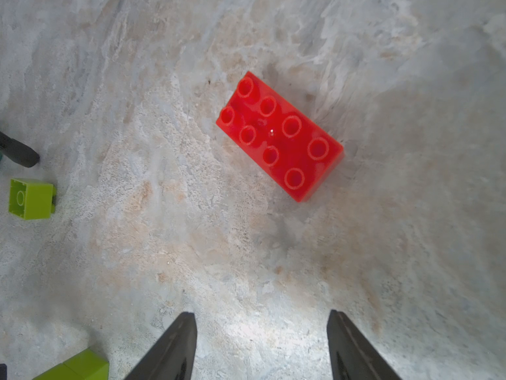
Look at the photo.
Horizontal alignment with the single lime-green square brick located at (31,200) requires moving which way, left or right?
left
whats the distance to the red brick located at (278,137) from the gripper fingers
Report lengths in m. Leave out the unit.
0.079
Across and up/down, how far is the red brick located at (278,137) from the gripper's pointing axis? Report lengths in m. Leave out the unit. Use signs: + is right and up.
[0.008, 0.062]
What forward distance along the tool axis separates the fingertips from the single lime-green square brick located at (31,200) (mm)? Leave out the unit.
115
